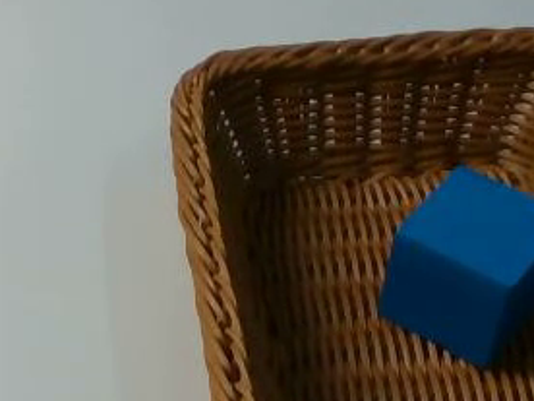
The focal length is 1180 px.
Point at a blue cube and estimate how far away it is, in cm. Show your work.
Pixel: (474, 252)
Endpoints: (432, 339), (508, 189)
Apparent span = √((508 − 432)² + (339 − 189)²) = 168 px
Real span ≈ 6.8 cm
Distance from the camera = focal length × real span ÷ apparent span = 1180 × 6.8 ÷ 168 = 47.8 cm
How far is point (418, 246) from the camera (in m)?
0.469
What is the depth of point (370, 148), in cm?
56.8
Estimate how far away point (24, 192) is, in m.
0.591
